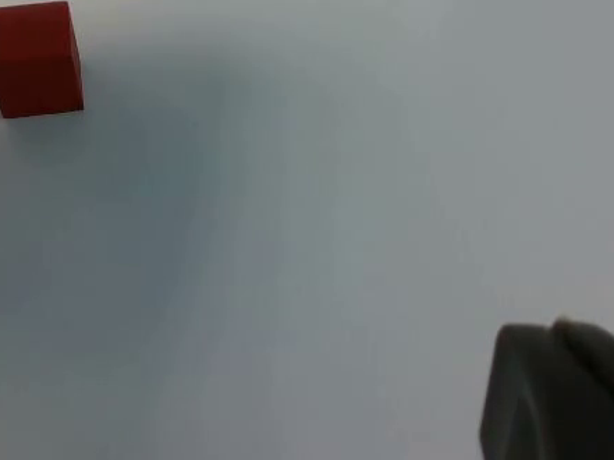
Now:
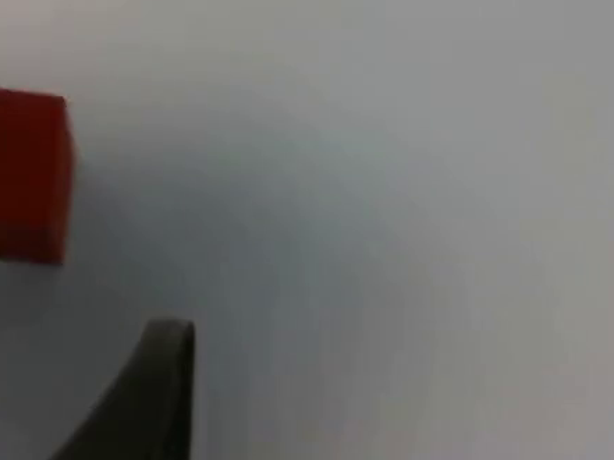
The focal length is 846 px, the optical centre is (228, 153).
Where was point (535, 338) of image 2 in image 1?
[387, 90]
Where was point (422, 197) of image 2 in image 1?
[301, 40]
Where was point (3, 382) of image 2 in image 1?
[65, 169]
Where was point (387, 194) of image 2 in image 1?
[279, 42]
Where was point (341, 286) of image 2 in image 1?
[261, 89]
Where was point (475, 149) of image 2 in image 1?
[328, 12]
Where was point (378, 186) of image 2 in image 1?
[272, 40]
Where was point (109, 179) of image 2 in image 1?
[104, 67]
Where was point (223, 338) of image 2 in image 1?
[194, 126]
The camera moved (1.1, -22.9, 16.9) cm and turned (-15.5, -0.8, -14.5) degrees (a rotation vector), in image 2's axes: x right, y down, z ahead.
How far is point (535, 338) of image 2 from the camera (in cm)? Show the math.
In image 1: (387, 90)
Lens distortion: small
Corrected for the turn = (387, 90) rotated by (15.5, 0.8, 14.5) degrees = (449, -102)
Parallax in y = -102 - 338 = -440 px
Pixels from centre = -102 - 153 = -255 px
Depth = (focal length · move down - pixels from centre · move ahead) / parallax = (846 · (-22.9) - (-255) · 16.9) / (-440) = (-19373.4 - (-4309.5)) / (-440) = -15063.9 / (-440) = 34.2 cm
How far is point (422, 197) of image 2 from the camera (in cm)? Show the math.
In image 1: (301, 40)
Lens distortion: small
Corrected for the turn = (301, 40) rotated by (15.5, 0.8, 14.5) degrees = (377, -180)
Parallax in y = -180 - 197 = -377 px
Pixels from centre = -180 - 153 = -333 px
Depth = (focal length · move down - pixels from centre · move ahead) / parallax = (846 · (-22.9) - (-333) · 16.9) / (-377) = (-19373.4 - (-5627.7)) / (-377) = -13745.7 / (-377) = 36.5 cm
